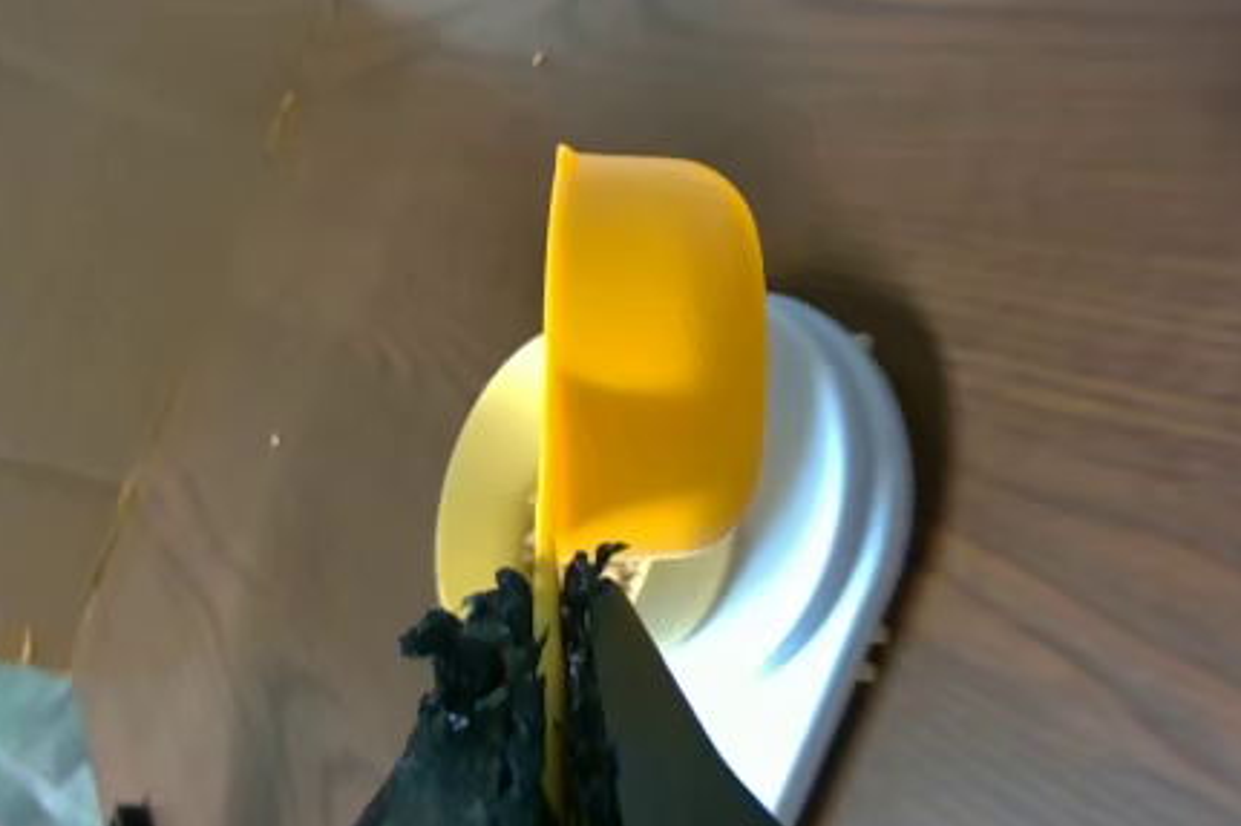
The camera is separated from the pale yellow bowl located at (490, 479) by 14.1 in.
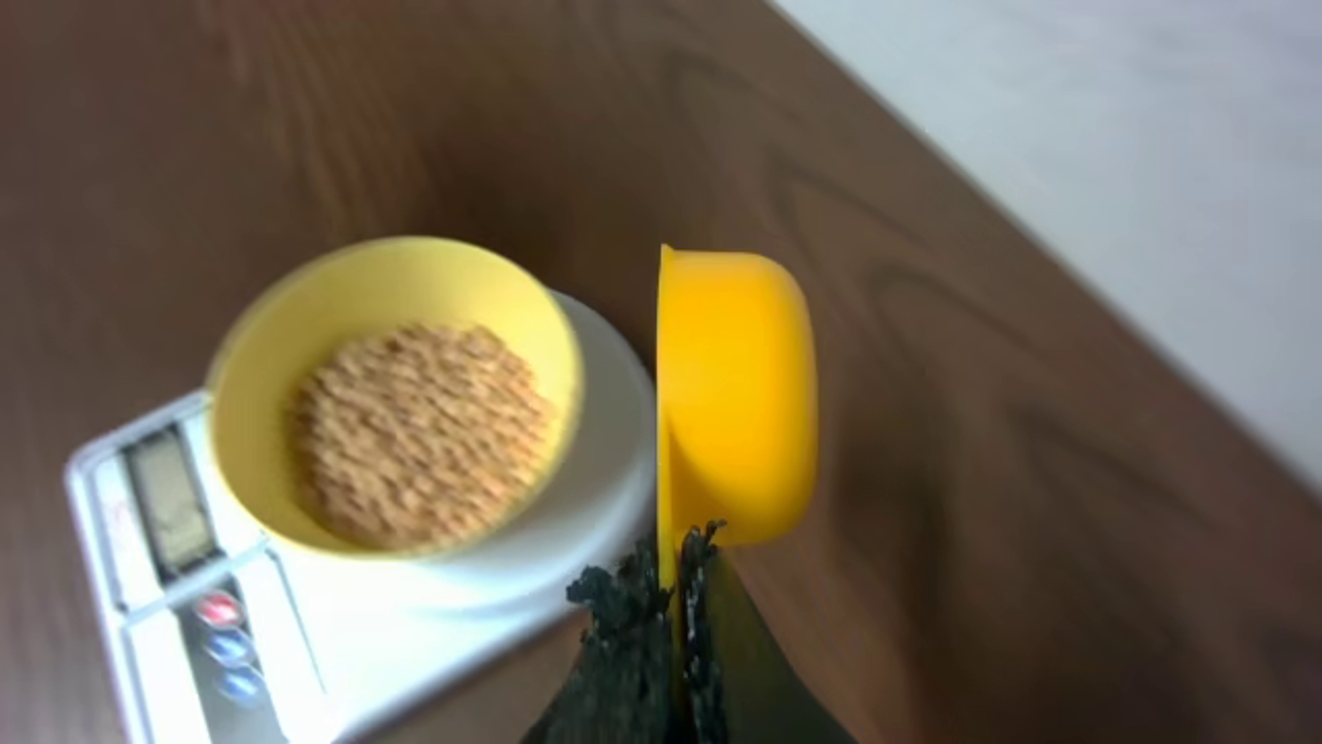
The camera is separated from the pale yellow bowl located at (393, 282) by 10.2 in.
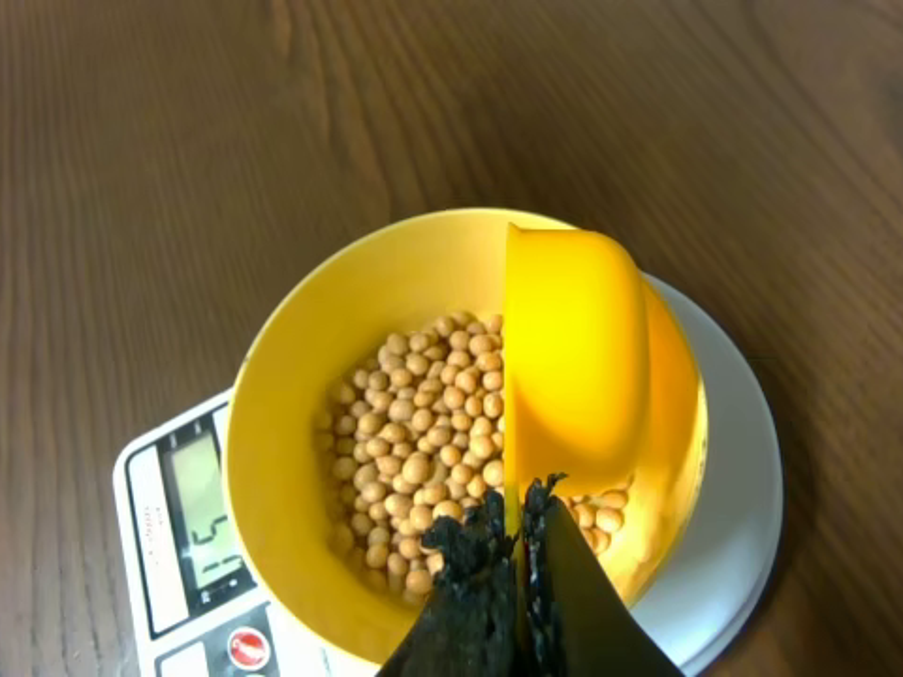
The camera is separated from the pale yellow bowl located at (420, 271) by 7.4 in.
